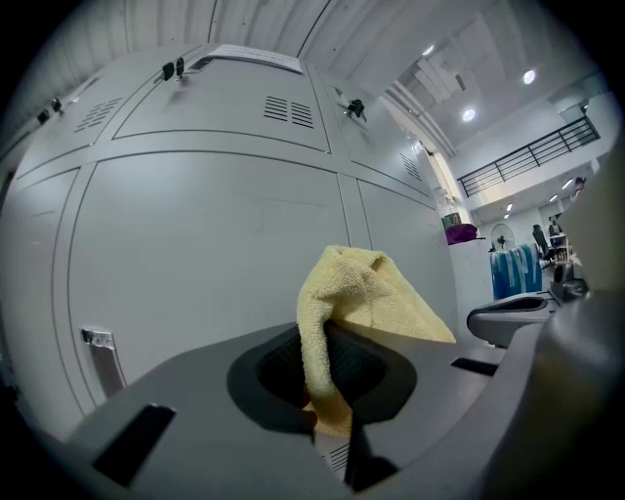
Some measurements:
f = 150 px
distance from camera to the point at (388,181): 21 centimeters
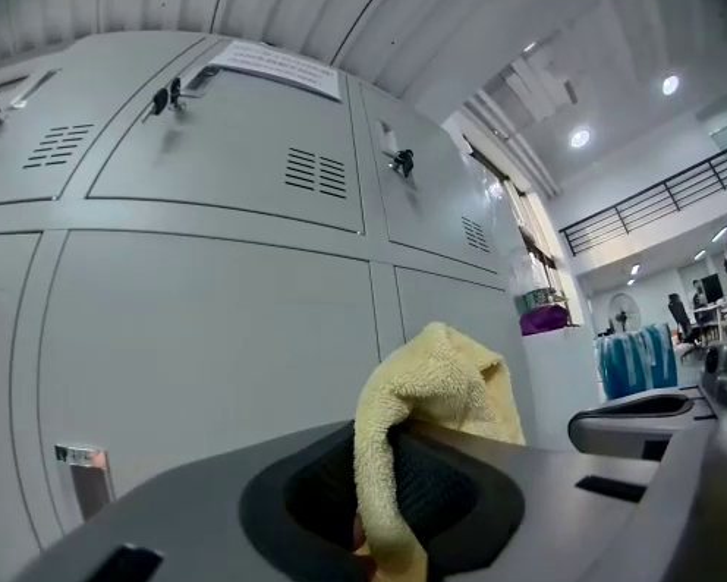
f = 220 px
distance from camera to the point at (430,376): 8 centimeters
